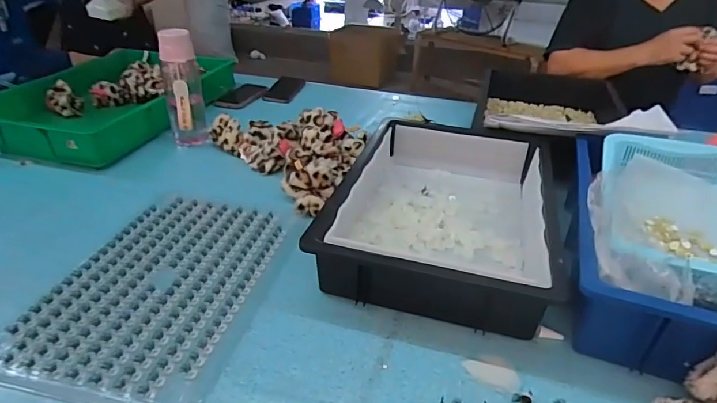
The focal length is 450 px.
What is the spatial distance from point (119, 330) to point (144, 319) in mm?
29

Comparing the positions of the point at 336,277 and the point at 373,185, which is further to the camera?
the point at 373,185

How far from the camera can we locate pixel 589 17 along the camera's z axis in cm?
130.2

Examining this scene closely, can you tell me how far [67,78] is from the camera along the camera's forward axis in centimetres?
114.6

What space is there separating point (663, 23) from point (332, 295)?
1258 mm

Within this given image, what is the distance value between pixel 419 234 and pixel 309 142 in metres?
0.31

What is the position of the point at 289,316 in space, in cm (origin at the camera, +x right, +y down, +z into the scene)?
(-8.8, 14.5, 57.1)

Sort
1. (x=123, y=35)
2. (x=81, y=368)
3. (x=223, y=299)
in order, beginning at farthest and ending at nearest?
1. (x=123, y=35)
2. (x=223, y=299)
3. (x=81, y=368)

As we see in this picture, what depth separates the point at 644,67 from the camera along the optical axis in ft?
3.75

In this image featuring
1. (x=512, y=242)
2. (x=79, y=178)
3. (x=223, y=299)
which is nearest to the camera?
(x=223, y=299)

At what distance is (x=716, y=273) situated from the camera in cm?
51.8

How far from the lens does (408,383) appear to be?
488mm

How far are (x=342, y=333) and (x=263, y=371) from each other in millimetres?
104

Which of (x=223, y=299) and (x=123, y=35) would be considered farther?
(x=123, y=35)

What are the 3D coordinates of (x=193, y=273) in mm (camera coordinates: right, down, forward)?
(-226, 98, 620)

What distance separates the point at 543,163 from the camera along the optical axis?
750 millimetres

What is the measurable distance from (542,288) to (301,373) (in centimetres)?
28.2

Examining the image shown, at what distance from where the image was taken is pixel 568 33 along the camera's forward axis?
132.4 cm

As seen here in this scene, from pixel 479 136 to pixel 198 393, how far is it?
648mm

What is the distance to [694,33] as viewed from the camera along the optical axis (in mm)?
1072

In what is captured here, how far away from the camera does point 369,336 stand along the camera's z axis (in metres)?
0.55

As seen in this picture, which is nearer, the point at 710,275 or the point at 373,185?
the point at 710,275

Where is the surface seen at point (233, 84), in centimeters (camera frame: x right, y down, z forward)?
(-34.8, -32.5, 125.4)
